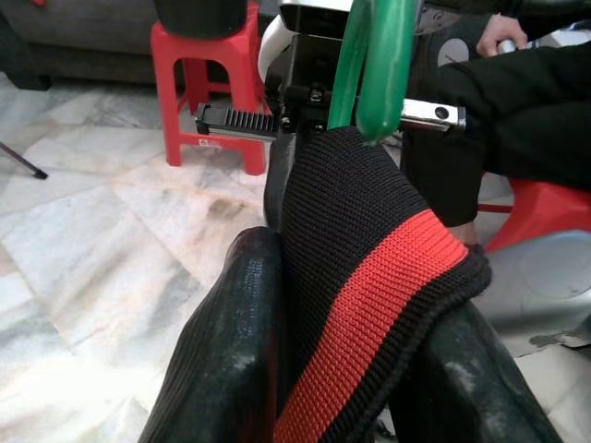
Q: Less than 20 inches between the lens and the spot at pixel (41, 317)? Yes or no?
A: No.
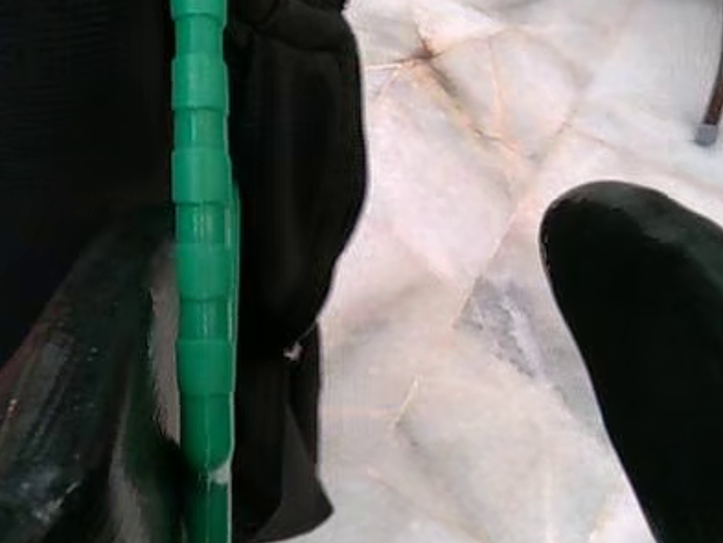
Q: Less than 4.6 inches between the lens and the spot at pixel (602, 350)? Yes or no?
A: Yes.
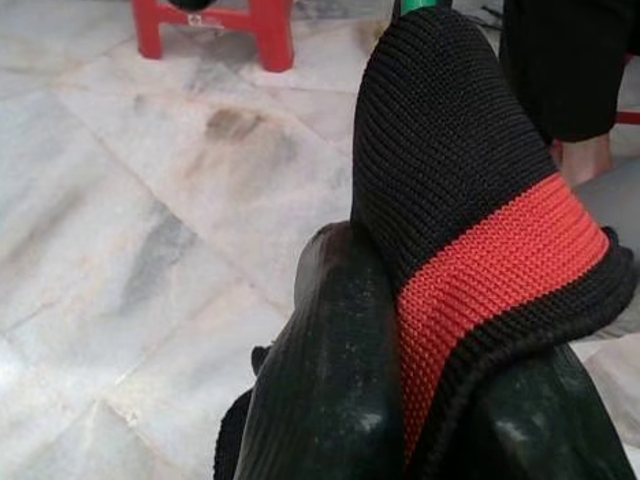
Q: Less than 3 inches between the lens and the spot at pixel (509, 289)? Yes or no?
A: Yes.
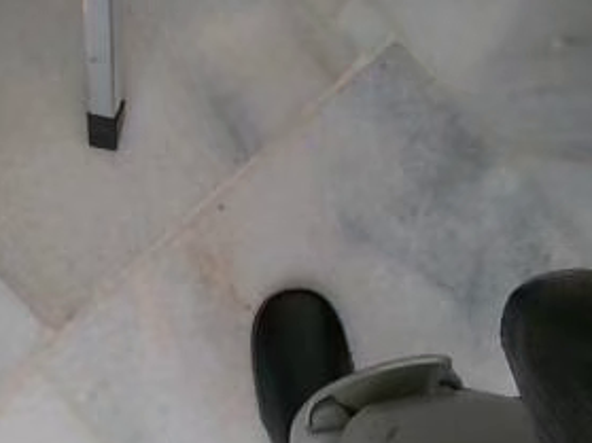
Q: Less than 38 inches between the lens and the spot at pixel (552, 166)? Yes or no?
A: Yes.
